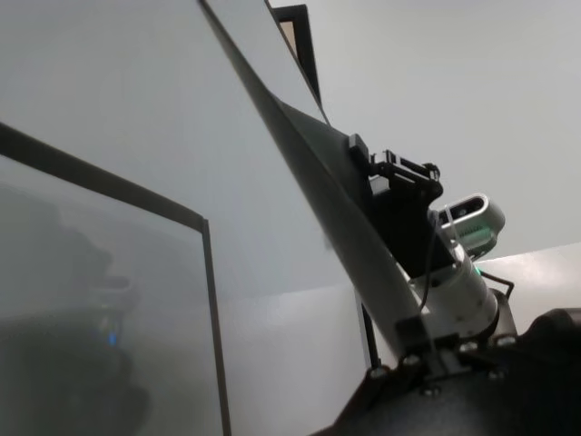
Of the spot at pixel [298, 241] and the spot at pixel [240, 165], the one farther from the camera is the spot at pixel [298, 241].
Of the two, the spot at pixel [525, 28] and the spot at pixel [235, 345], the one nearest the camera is the spot at pixel [235, 345].
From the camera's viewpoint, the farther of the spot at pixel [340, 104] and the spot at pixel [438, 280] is the spot at pixel [340, 104].
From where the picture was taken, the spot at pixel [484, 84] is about 1517 mm away.
